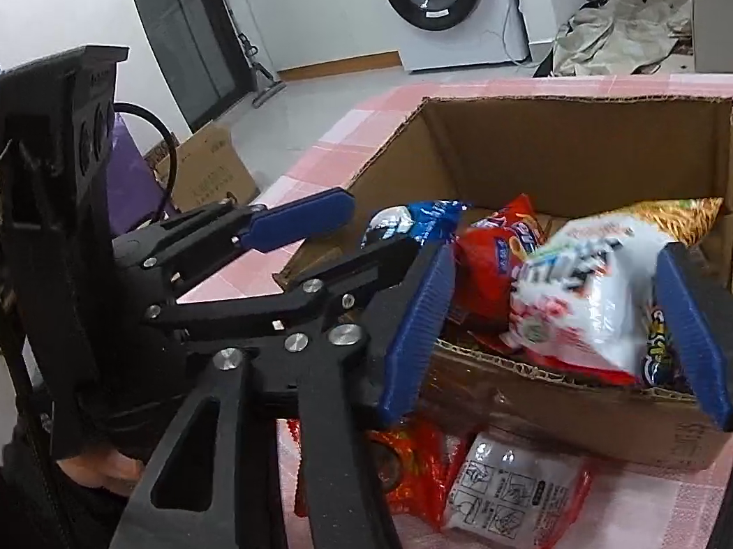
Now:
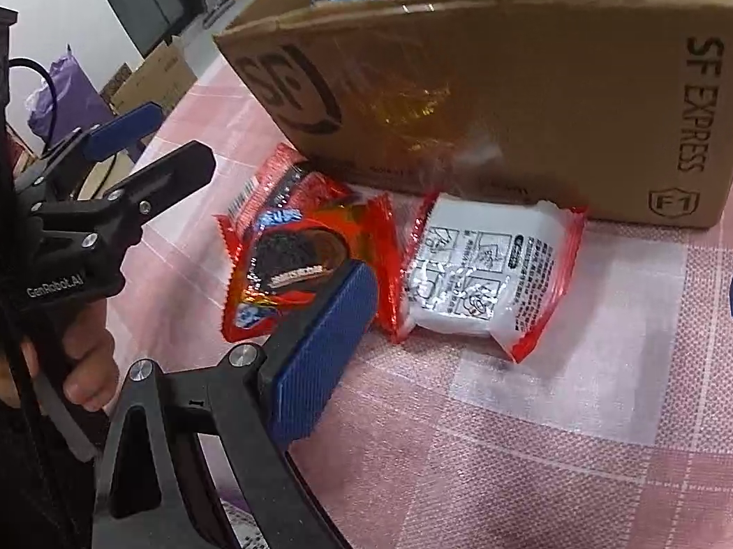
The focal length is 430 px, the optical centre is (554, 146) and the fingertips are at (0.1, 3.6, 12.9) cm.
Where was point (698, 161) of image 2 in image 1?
[687, 453]
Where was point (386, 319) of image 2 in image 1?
[432, 517]
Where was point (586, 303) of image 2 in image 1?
[593, 521]
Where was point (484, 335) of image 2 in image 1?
[510, 546]
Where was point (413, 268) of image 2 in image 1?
[456, 490]
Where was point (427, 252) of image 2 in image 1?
[468, 480]
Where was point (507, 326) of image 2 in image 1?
[527, 543]
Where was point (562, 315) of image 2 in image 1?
[573, 528]
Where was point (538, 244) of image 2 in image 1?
[557, 488]
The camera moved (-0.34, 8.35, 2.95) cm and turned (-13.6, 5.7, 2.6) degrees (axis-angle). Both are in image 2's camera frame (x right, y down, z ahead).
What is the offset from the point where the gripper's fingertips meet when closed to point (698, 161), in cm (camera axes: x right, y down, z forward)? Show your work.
Same point in image 1: (687, 453)
Lens distortion: too large to triangulate
Depth by eye ~ 14.0 cm
Right of the camera ~ 4.9 cm
Down from the camera ~ 0.5 cm
From the fingertips = (right, down, depth) - fingertips = (4.9, 0.5, 14.0) - (0.1, 3.6, 12.9) = (4.8, -3.1, 1.1) cm
Between the fingers? no
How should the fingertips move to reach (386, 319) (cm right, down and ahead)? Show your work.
Same point in image 1: (432, 517)
Lens distortion: too large to triangulate
Depth by eye ~ 15.7 cm
Right of the camera ~ -6.9 cm
Down from the camera ~ 7.2 cm
From the fingertips = (right, down, depth) - fingertips = (-6.9, 7.2, 15.7) - (0.1, 3.6, 12.9) = (-7.0, 3.6, 2.8) cm
Between the fingers? no
